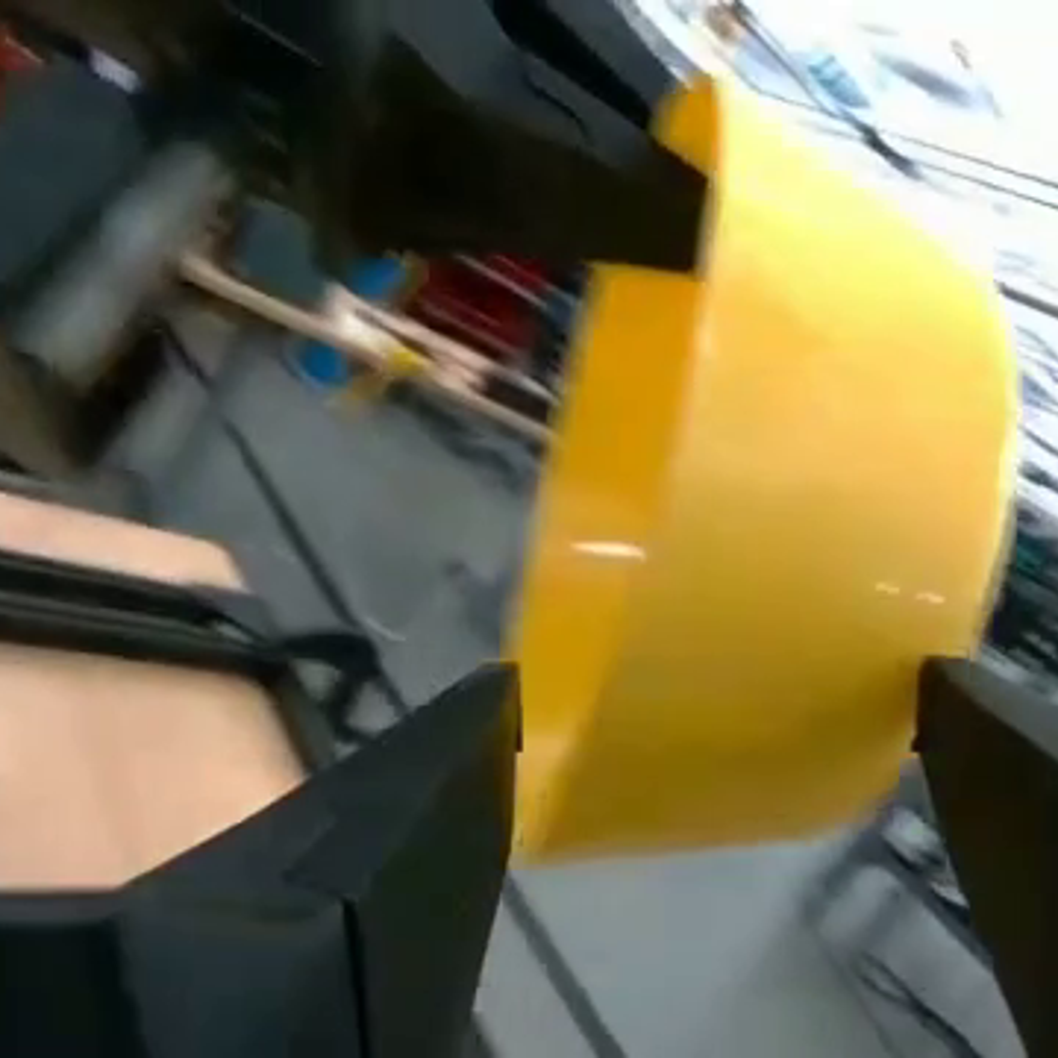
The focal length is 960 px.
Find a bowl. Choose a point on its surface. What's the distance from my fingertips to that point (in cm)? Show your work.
Where the fingertips would meet: pixel (713, 698), depth ≈ 10.9 cm
Bowl: pixel (780, 468), depth ≈ 10.5 cm
Ahead = object depth - fingertip depth = 10.5 - 10.9 = -0.4 cm
Right of the fingertips ≈ 0.7 cm
Down from the fingertips ≈ -2.6 cm
Distance = sqrt(ahead^2 + right^2 + down^2) = sqrt((-0.4)^2 + 0.7^2 + (-2.6)^2) = 2.7 cm
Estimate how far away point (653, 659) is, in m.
0.105
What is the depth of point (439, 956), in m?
0.076
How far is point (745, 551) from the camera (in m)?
0.104
